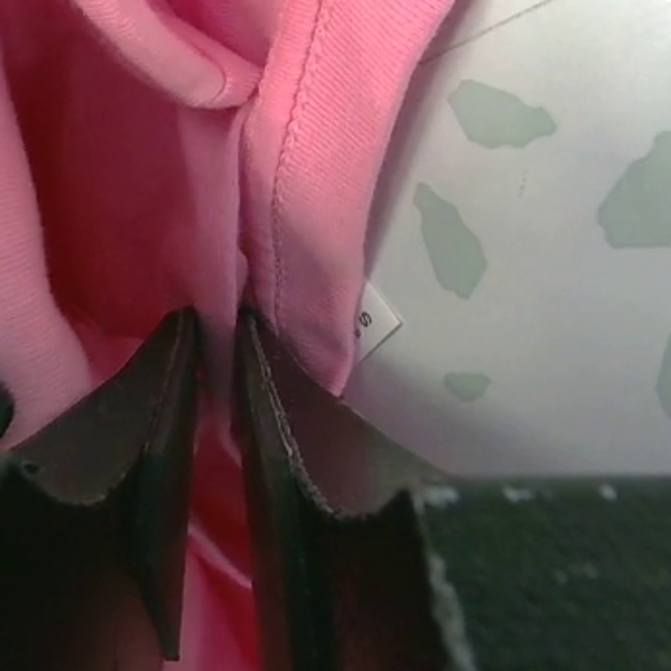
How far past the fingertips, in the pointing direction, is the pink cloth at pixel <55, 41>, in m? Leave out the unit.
0.030

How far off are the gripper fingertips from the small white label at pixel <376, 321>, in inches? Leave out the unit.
1.4

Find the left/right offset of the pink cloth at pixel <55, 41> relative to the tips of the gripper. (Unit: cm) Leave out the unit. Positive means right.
-2.8

